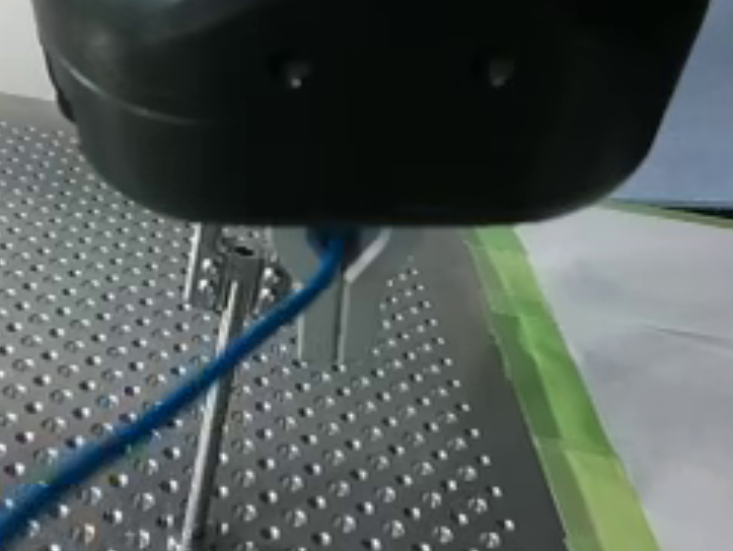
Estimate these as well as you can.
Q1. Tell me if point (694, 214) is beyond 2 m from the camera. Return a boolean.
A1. false

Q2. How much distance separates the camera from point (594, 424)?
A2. 0.476 m

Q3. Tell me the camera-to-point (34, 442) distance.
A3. 0.361 m

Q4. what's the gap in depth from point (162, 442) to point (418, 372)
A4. 0.098 m

